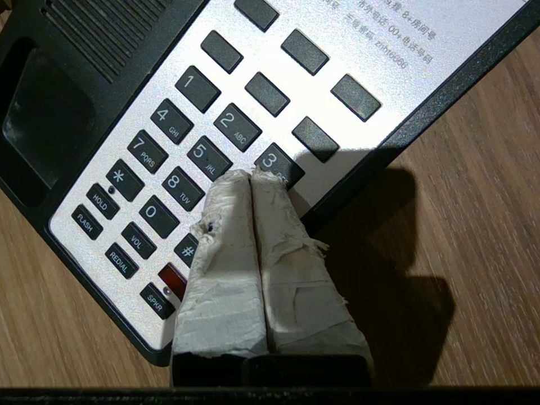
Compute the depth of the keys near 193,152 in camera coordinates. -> about 13.4 centimetres
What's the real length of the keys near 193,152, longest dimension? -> about 1.5 centimetres
